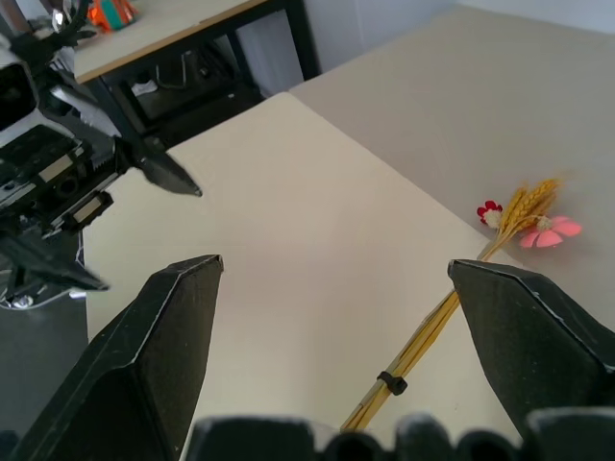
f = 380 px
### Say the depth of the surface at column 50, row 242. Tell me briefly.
196 mm, roughly.

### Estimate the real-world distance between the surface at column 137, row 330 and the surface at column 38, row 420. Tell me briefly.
Straight line: 17 mm.

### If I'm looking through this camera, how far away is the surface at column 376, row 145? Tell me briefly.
Depth: 513 mm.

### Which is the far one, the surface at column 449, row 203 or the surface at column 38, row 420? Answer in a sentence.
I'd go with the surface at column 449, row 203.

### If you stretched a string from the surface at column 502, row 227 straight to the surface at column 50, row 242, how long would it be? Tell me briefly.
approx 341 mm

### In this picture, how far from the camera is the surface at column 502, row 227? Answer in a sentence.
The camera is 338 mm from the surface at column 502, row 227.

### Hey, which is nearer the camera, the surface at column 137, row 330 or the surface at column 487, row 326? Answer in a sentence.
The closer one is the surface at column 137, row 330.

